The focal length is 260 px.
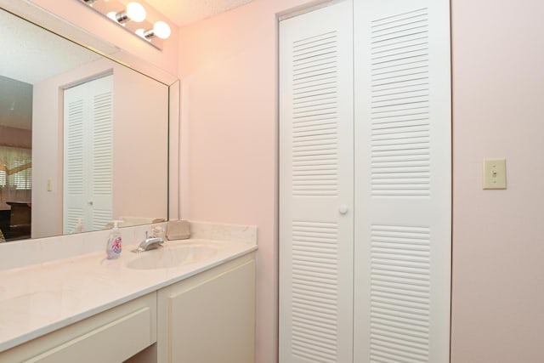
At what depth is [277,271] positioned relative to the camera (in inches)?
53.6

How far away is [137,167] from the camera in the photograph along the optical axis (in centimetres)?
144

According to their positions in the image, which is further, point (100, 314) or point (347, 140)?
point (347, 140)

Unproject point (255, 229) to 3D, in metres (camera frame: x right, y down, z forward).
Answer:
(-0.09, 0.26, 1.37)

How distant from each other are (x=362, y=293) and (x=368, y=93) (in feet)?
3.01

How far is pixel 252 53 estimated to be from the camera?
1405 millimetres

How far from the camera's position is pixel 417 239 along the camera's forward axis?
3.56 ft

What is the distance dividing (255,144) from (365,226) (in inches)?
27.4

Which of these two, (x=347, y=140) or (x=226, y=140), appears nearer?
(x=347, y=140)

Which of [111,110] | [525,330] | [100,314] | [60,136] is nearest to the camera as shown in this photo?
[100,314]

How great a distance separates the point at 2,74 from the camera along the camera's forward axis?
0.90 metres

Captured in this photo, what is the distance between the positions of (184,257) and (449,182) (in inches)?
51.2

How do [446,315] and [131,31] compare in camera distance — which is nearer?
[446,315]

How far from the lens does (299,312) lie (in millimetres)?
1300

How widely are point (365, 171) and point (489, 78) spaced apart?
0.56 metres

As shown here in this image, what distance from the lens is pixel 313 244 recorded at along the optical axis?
128 cm

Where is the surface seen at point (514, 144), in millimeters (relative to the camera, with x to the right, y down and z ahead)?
(876, -135, 923)

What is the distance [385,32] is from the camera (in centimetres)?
114

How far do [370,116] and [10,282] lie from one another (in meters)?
1.48

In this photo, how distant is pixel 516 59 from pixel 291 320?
1.45 meters

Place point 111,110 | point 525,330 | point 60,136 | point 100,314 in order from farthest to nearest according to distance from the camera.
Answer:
point 111,110
point 60,136
point 525,330
point 100,314

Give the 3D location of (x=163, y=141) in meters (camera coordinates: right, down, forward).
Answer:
(-0.68, -0.25, 1.60)

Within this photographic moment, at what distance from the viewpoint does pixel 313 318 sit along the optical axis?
127 cm
